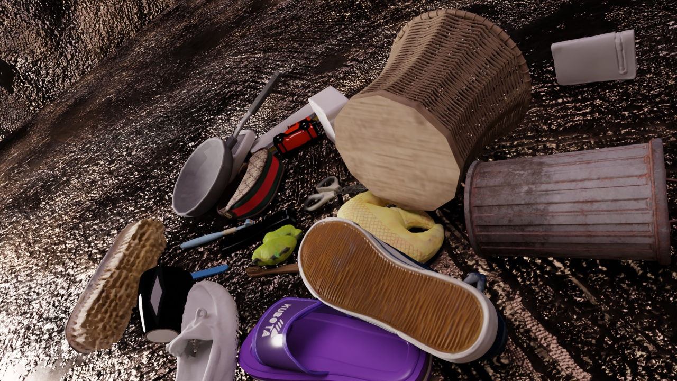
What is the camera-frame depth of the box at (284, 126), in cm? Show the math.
Edges: (250, 152), (312, 108)
Actual size parallel to the image plane ≈ 16.6 cm
Apparent size = √((312 − 250)² + (152 − 108)²) = 76 px
Focal length ≈ 490 px
Depth = focal length × actual size / apparent size = 490 × 16.6 / 76 = 107.0 cm
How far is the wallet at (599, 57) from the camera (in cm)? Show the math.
Edges: (554, 66), (636, 54)
Actual size parallel to the image plane ≈ 12.8 cm
Apparent size = √((636 − 554)² + (66 − 54)²) = 83 px
Depth = focal length × actual size / apparent size = 490 × 12.8 / 83 = 75.6 cm
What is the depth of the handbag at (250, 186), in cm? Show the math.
Edges: (268, 149), (226, 217)
Actual size parallel to the image plane ≈ 15.7 cm
Apparent size = √((268 − 226)² + (217 − 149)²) = 80 px
Depth = focal length × actual size / apparent size = 490 × 15.7 / 80 = 96.2 cm
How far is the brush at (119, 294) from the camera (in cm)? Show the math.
Edges: (150, 218), (82, 353)
Actual size parallel to the image plane ≈ 27.1 cm
Apparent size = √((150 − 82)² + (353 − 218)²) = 151 px
Depth = focal length × actual size / apparent size = 490 × 27.1 / 151 = 87.9 cm
